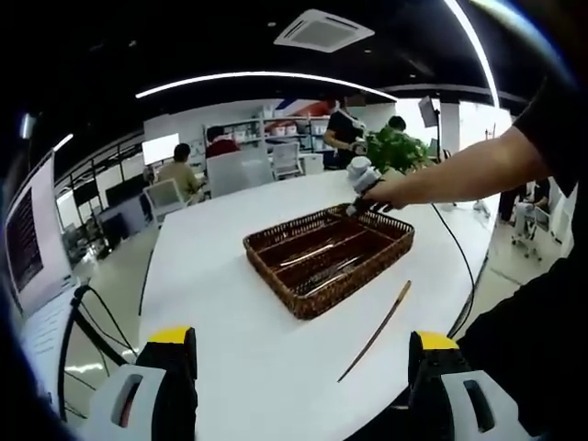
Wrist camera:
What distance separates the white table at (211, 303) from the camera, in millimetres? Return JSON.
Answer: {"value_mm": 326}
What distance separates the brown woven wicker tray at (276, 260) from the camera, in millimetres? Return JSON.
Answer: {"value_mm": 417}
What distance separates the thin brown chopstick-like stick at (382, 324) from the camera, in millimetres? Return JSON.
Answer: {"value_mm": 267}
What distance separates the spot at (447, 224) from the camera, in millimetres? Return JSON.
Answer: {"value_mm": 530}
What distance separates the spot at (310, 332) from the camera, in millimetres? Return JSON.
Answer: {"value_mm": 272}
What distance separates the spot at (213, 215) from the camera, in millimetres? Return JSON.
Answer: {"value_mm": 766}
